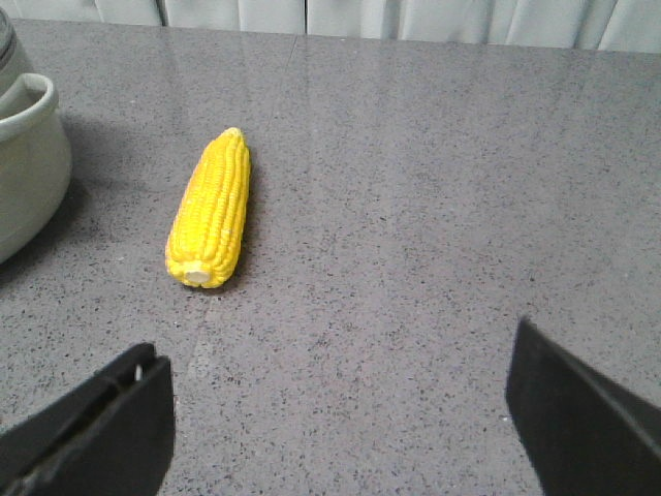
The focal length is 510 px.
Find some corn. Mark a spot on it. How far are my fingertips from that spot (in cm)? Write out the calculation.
Where the fingertips would meet: pixel (340, 375), depth: about 11.7 cm
Corn: pixel (202, 248), depth: about 34.8 cm
Forward = object depth - fingertip depth = 34.8 - 11.7 = 23.1 cm
Right of the fingertips: about -8.8 cm
Down from the fingertips: about -2.3 cm
Distance = sqrt(forward^2 + right^2 + down^2) = sqrt(23.1^2 + (-8.8)^2 + (-2.3)^2) = 24.8 cm
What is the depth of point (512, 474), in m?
0.287
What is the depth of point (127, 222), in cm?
42.6
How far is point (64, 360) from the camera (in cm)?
33.3
